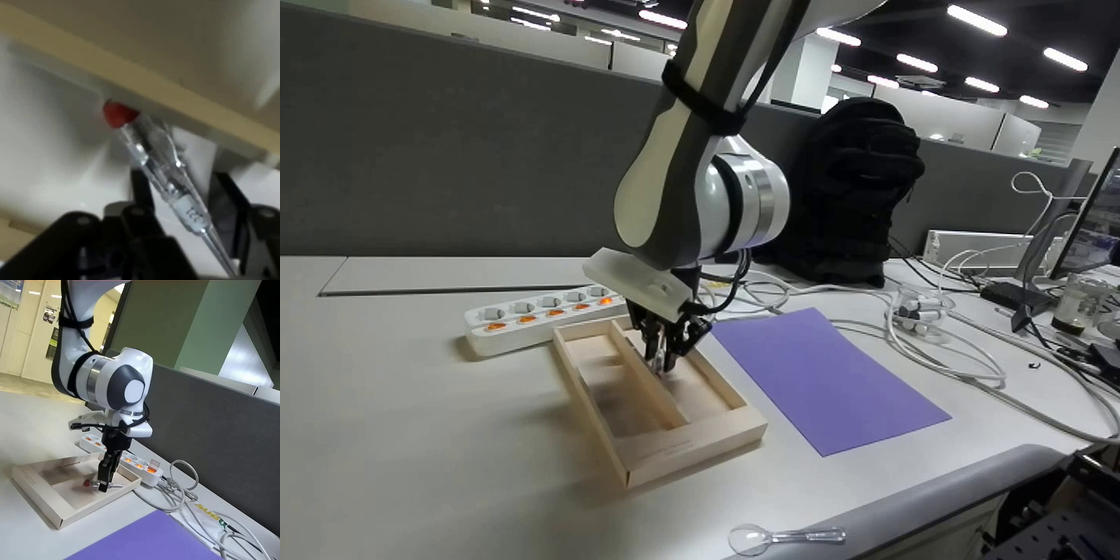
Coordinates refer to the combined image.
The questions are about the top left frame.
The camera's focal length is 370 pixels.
Input: What's the distance to the lengthwise divider at (92, 58) from the camera position (inches)? Roughly is fine. Number only.
Output: 5
Input: dist the lengthwise divider at (92, 58) to the test pen at (175, 189) (inches)? Roughly is fine. Number only.
Output: 2
Input: distance camera the test pen at (175, 189)
Answer in inches. Roughly is fine. Number only.
Output: 6
Input: How far into the scene is the surface at (272, 252), counting from the camera (inches)? Roughly is fine. Number only.
Output: 4
Input: Based on this photo, what's the distance between the surface at (133, 165) and the surface at (245, 103) (inches)? Roughly is fine. Number only.
Output: 2
